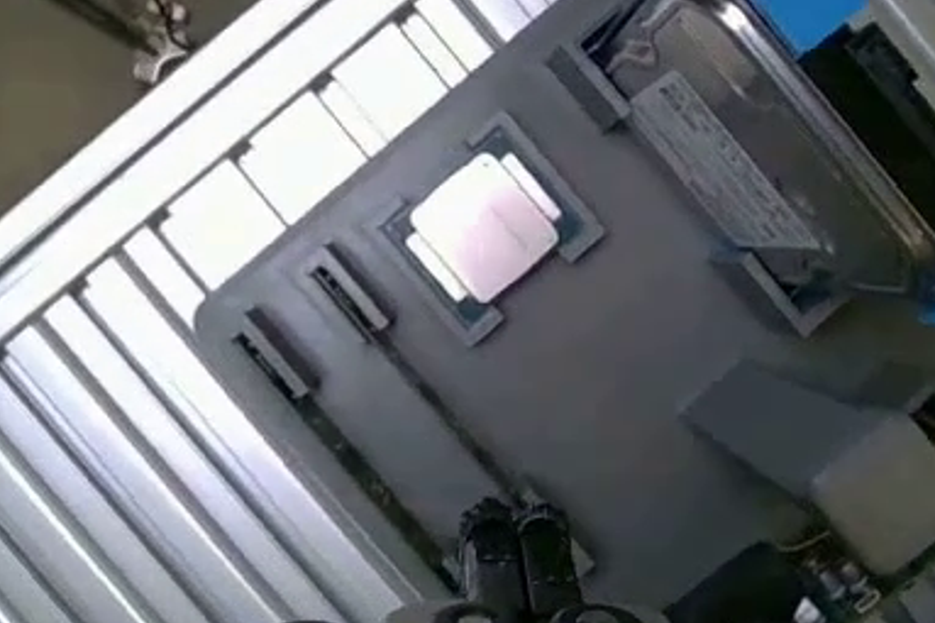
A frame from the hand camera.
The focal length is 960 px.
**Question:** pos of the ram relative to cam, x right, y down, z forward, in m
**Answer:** (0.008, 0.057, 0.349)

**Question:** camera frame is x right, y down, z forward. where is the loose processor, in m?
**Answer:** (0.018, -0.016, 0.335)

